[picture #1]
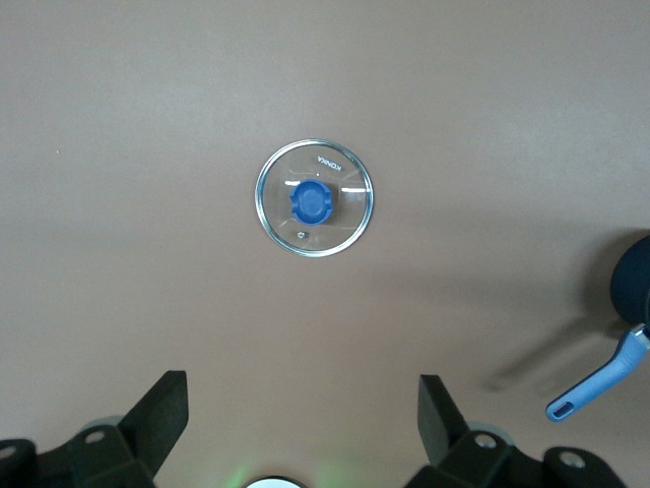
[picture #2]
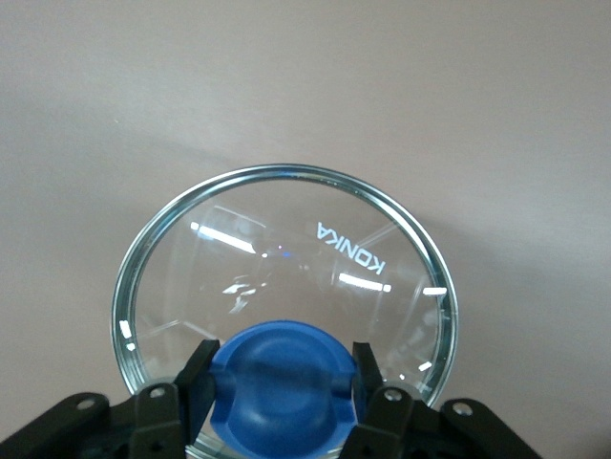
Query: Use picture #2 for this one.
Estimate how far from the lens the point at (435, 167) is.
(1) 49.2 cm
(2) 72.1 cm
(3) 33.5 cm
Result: 3
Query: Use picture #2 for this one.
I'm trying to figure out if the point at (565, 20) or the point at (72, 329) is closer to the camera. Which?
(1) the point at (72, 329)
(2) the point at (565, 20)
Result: 2
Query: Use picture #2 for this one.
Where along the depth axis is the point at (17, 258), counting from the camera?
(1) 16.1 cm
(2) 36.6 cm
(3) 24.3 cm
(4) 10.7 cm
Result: 2
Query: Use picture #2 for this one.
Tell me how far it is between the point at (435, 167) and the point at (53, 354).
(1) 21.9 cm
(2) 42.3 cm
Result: 2
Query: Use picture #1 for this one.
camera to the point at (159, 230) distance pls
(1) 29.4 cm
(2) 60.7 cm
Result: 2
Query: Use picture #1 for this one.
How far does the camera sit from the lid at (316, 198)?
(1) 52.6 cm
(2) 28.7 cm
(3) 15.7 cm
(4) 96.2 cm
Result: 1
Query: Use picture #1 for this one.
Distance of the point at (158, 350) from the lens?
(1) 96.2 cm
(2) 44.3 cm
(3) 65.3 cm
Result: 3
